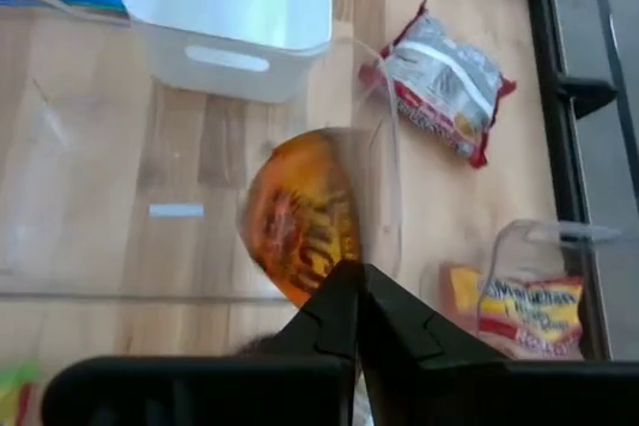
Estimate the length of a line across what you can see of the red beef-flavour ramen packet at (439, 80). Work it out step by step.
Physical size ≈ 12.3 cm
Edge pixels: (395, 41), (491, 127)
Size in pixels = √((491 − 395)² + (127 − 41)²) = 129 px
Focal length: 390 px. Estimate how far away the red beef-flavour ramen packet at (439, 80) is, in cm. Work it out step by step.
Depth = focal length × physical size / size in pixels = 390 × 12.3 / 129 = 37.2 cm
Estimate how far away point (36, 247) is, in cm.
26.7
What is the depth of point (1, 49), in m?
0.293
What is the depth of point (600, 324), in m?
0.357
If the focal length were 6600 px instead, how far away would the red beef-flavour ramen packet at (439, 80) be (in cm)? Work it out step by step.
Depth = focal length × physical size / size in pixels = 6600 × 12.3 / 129 = 629.3 cm
